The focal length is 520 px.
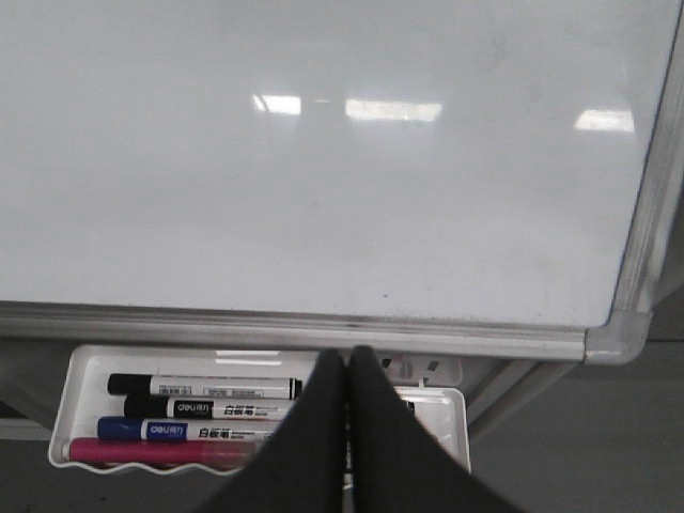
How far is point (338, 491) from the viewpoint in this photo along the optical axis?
0.065 m

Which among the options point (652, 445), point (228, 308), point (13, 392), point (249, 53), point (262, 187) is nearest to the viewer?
point (249, 53)

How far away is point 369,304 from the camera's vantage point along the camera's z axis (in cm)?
26.6

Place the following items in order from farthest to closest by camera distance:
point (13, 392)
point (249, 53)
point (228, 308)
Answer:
point (13, 392) → point (228, 308) → point (249, 53)

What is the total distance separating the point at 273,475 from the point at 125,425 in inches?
14.16

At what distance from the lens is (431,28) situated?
0.726ft

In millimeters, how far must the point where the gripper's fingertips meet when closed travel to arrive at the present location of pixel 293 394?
297

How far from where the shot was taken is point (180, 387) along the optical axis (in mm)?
395

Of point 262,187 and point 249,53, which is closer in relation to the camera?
point 249,53

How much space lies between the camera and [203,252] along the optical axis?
25.3cm

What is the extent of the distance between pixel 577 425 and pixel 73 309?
1.020m

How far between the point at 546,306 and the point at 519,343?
0.93 inches

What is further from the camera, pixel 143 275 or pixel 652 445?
pixel 652 445

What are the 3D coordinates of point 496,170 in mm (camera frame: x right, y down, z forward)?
(70, -35, 244)

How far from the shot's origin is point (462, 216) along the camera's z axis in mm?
251

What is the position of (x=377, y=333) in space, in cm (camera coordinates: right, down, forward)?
(1.6, 4.5, 26.8)

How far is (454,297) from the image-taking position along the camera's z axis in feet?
0.874

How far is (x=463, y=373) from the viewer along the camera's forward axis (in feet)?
1.563

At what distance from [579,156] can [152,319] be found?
0.719 feet

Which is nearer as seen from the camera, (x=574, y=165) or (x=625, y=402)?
(x=574, y=165)

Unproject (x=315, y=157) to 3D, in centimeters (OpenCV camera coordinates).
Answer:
(-1.4, -4.0, 23.9)

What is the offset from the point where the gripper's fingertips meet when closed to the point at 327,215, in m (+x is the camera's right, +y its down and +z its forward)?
(-0.010, -0.046, 0.132)

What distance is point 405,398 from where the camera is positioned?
487 millimetres

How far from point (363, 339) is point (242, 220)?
3.39 inches

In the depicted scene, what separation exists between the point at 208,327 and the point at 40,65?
0.451ft

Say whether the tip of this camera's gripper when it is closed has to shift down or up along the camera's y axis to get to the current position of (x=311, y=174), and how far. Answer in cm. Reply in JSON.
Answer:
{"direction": "up", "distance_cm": 6.5}

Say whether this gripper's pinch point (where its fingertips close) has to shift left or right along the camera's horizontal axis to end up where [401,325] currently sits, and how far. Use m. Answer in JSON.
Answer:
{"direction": "right", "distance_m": 0.028}
